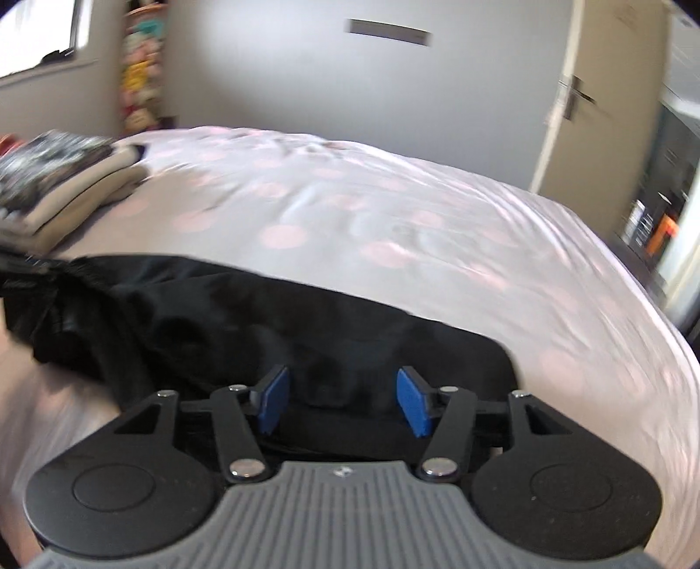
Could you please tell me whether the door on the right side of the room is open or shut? Open
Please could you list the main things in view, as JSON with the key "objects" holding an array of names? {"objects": ["bed", "black garment", "stack of folded fabric items", "door", "window", "hanging holder of colourful toys", "gripper"]}
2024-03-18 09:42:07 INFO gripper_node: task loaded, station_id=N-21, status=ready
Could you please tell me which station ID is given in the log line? N-21
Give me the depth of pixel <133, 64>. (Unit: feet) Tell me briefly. The depth of pixel <133, 64> is 4.4 ft.
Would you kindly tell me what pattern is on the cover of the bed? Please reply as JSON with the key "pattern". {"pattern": "polka dots"}
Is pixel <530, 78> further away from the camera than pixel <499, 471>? yep
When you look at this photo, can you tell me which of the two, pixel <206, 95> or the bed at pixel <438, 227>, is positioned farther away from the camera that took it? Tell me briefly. Depth comparison of pixel <206, 95> and the bed at pixel <438, 227>: the farther is pixel <206, 95>.
